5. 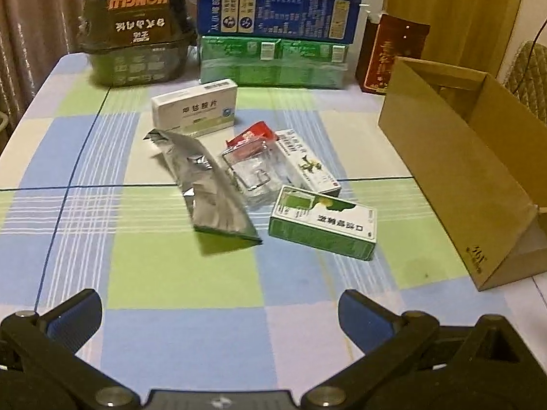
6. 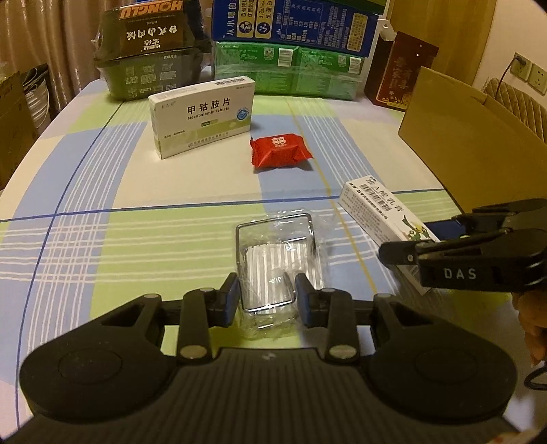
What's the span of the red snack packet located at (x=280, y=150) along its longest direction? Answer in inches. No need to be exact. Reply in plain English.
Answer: Somewhere around 2 in.
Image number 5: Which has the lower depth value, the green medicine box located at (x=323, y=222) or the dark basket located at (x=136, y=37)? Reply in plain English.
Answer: The green medicine box is closer.
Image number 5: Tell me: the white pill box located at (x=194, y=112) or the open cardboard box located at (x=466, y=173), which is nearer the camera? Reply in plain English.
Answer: That's the open cardboard box.
